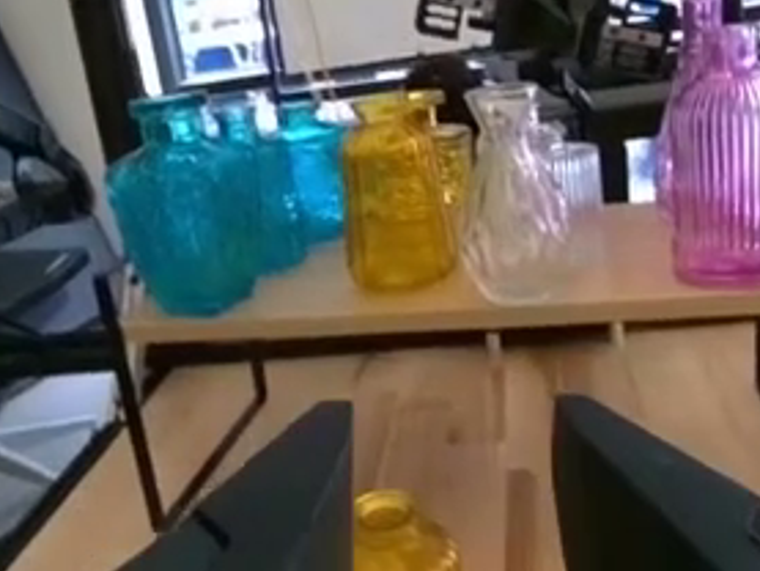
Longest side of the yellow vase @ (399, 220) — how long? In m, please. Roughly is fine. 0.11 m
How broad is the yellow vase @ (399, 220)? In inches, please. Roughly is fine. 2 in
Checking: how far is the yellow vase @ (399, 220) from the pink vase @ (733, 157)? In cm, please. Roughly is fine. 18 cm
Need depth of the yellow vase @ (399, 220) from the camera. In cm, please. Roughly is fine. 51 cm
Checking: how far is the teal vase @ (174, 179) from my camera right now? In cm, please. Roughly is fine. 51 cm
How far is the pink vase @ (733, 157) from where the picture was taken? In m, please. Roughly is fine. 0.45 m
